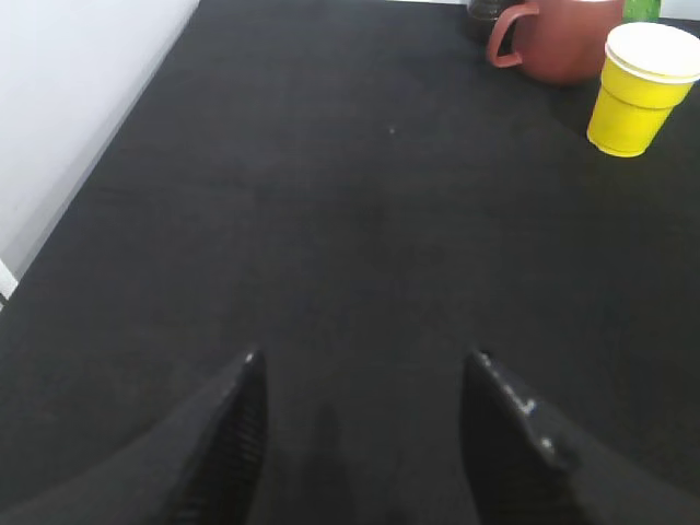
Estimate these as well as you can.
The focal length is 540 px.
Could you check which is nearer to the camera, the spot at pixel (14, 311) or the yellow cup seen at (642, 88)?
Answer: The spot at pixel (14, 311)
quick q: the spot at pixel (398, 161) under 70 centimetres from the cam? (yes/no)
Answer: Yes
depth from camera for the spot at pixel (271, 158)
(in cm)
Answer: 42.6 centimetres
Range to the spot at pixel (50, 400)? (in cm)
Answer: 29.1 centimetres
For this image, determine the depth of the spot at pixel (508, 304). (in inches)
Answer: 13.1 inches
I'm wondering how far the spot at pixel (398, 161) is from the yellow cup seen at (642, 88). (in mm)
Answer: 180 millimetres
